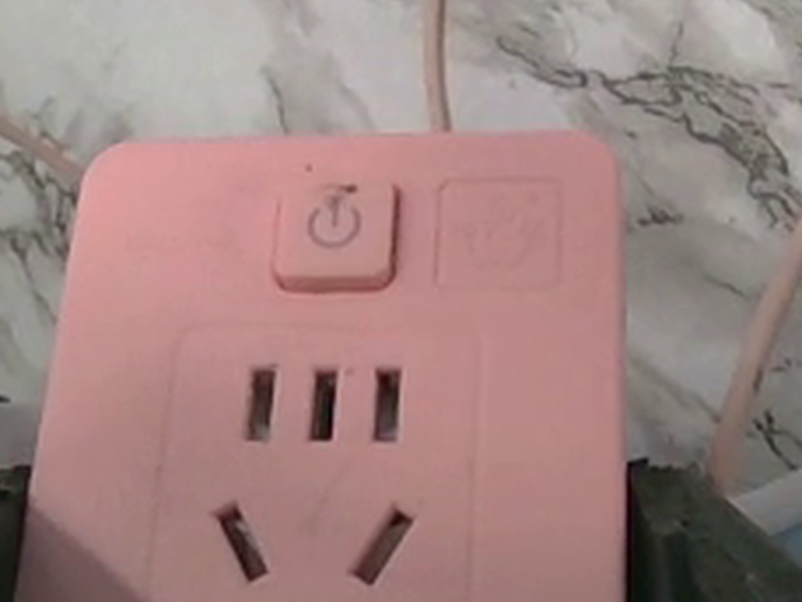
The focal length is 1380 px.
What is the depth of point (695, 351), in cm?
23.7
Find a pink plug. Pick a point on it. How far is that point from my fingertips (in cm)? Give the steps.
Where the fingertips would meet: pixel (359, 502), depth ≈ 14.9 cm
Pink plug: pixel (327, 477), depth ≈ 13.2 cm
Ahead = object depth - fingertip depth = 13.2 - 14.9 = -1.7 cm
Right of the fingertips ≈ -0.2 cm
Down from the fingertips ≈ -0.4 cm
Straight-line distance = √(ahead² + right² + down²) = √((-1.7)² + (-0.2)² + (-0.4)²) = 1.8 cm
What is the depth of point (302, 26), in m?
0.29
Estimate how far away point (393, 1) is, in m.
0.28
